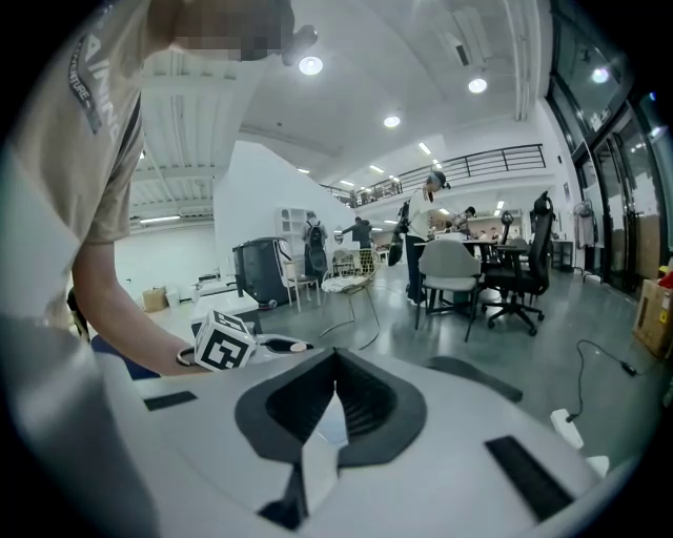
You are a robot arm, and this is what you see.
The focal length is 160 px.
Along the camera's viewing axis, pixel (362, 158) is 6.20 m out.
Between pixel (293, 241) and pixel (239, 286), the more distant from the lens is pixel (293, 241).
Seen from the camera, pixel (198, 307) lies at a depth of 0.89 m.
